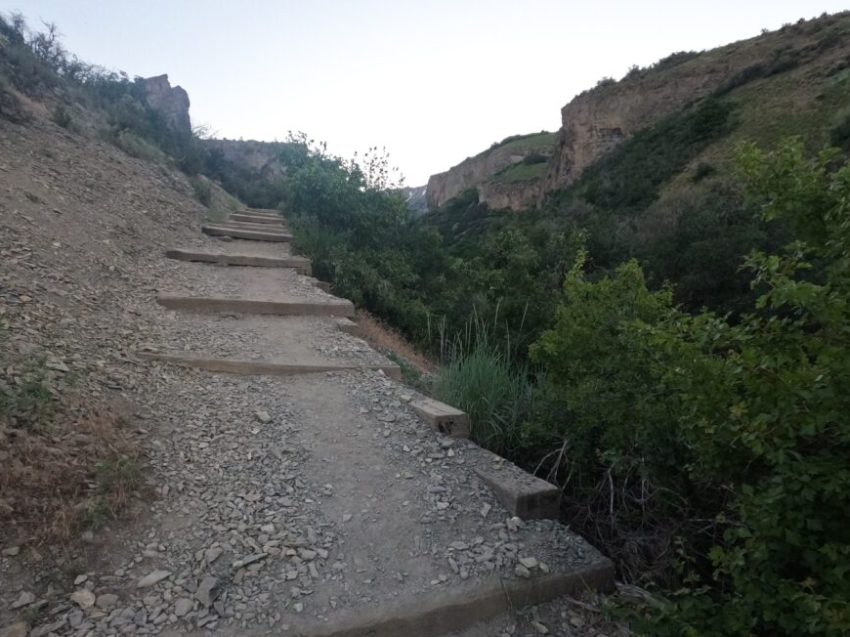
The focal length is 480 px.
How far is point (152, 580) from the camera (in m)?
1.993
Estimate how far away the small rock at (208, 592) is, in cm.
195.3
